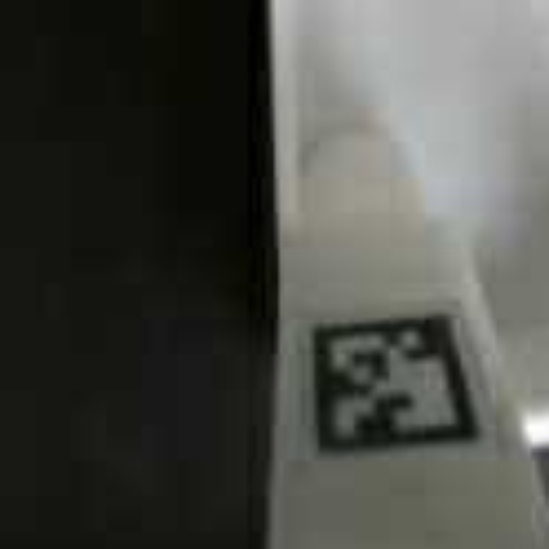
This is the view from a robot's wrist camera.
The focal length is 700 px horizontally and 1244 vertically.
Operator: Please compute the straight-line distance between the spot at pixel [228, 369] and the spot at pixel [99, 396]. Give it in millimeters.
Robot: 28 millimetres.
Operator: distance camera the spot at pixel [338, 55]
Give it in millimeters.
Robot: 143 millimetres.
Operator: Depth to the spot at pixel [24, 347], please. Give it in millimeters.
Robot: 157 millimetres.
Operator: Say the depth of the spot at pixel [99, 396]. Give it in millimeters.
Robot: 159 millimetres.
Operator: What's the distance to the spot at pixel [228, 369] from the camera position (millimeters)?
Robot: 159 millimetres.
